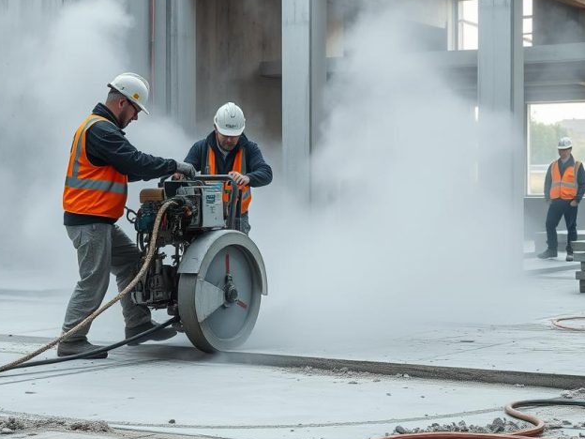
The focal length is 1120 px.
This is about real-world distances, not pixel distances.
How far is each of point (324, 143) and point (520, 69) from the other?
3.36m

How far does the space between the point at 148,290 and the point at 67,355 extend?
2.17 ft

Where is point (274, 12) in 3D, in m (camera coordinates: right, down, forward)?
(-0.38, -4.28, 23.21)

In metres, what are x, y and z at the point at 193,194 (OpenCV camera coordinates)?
(-0.64, -0.16, 7.20)

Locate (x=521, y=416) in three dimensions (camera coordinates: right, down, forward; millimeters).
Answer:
(1036, 893, 5148)

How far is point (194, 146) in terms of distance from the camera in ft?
29.2

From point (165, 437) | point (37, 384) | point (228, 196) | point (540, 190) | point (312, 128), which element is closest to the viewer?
point (165, 437)

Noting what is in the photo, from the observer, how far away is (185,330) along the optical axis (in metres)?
7.16

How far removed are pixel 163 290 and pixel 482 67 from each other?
8.64 meters

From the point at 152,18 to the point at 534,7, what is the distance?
38.8 ft

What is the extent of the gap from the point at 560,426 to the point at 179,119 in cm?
1373

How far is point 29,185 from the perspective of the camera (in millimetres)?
15744

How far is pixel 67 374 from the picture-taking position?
262 inches

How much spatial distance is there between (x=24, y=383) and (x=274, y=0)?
17.7 metres

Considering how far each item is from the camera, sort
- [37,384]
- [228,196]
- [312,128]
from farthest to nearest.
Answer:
[312,128] > [228,196] > [37,384]

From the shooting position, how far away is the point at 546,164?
2842 centimetres

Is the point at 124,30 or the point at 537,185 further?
the point at 537,185

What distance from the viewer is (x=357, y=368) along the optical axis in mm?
6821

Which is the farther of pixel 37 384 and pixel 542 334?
pixel 542 334

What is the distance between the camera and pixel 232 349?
24.3ft

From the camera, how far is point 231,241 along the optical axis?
24.2ft

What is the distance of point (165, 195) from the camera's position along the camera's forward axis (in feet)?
23.8

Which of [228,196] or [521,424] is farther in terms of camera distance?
[228,196]
